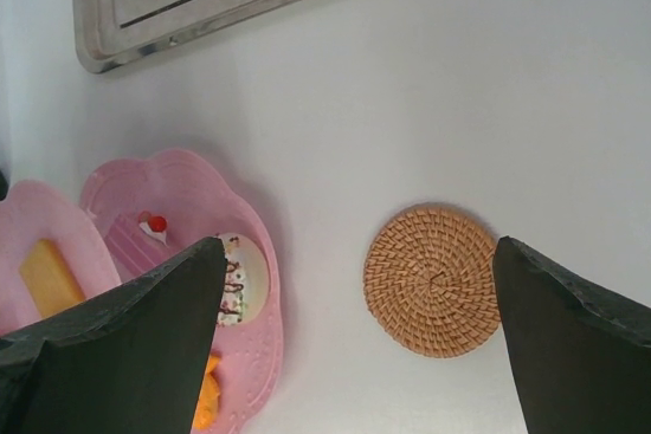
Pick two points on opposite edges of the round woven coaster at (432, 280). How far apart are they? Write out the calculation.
Actual size ≈ 10.0 cm
Edges: (425, 204), (435, 357)
Size in pixels = √((435 − 425)² + (357 − 204)²) = 153 px
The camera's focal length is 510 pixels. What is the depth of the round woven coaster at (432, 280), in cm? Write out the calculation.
Depth = focal length × actual size / size in pixels = 510 × 10.0 / 153 = 33.3 cm
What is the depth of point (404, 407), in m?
0.346
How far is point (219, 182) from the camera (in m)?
0.399
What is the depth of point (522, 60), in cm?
32.6
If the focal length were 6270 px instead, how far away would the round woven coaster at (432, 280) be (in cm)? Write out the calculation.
Depth = focal length × actual size / size in pixels = 6270 × 10.0 / 153 = 409.8 cm
